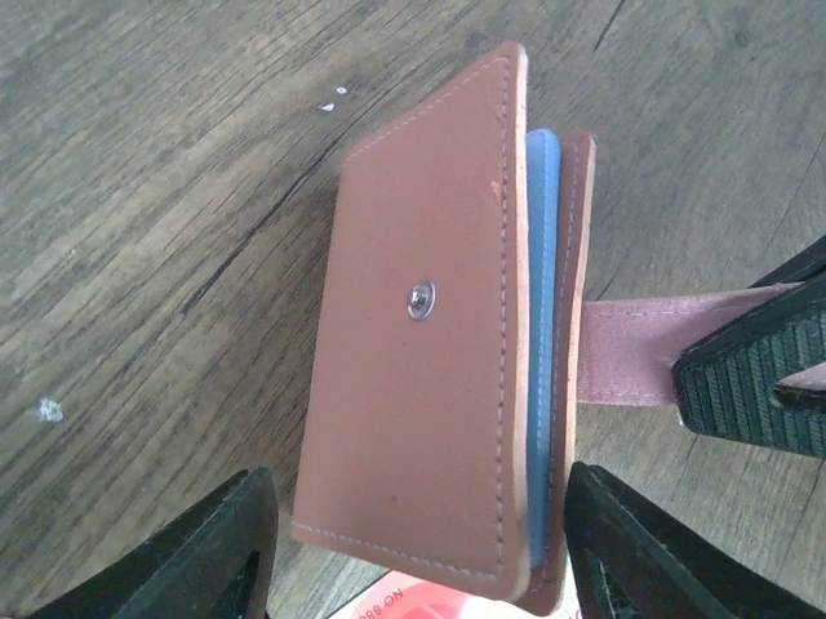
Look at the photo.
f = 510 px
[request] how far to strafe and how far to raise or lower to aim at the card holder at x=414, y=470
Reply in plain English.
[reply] 1 millimetre to the left and 3 millimetres up, then it's aligned.
